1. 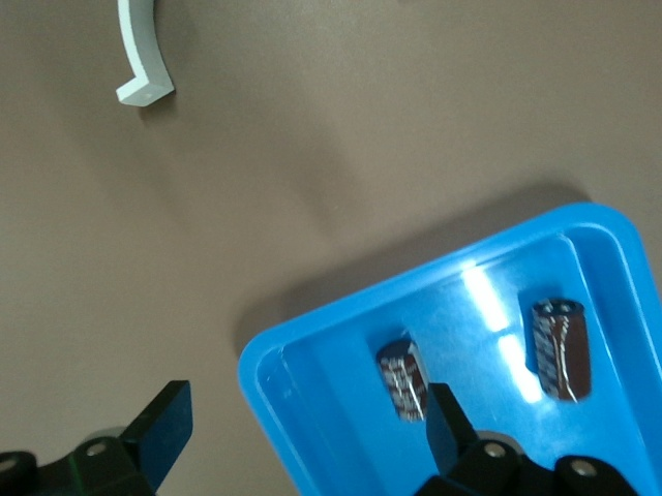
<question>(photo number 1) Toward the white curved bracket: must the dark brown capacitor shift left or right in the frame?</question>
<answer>Left</answer>
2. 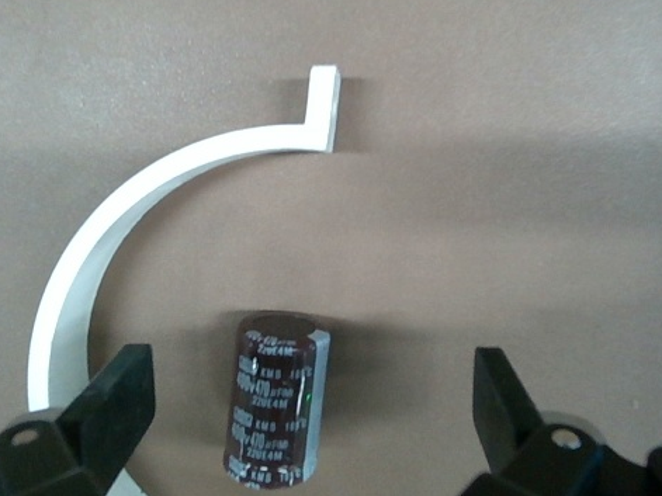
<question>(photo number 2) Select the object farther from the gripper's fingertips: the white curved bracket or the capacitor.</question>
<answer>The white curved bracket</answer>
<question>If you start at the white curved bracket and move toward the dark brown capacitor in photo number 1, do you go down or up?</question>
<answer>Down</answer>
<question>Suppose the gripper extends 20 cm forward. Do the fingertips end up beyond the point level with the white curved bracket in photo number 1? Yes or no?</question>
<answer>Yes</answer>
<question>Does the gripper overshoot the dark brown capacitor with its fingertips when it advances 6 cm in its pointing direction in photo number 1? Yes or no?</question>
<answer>No</answer>
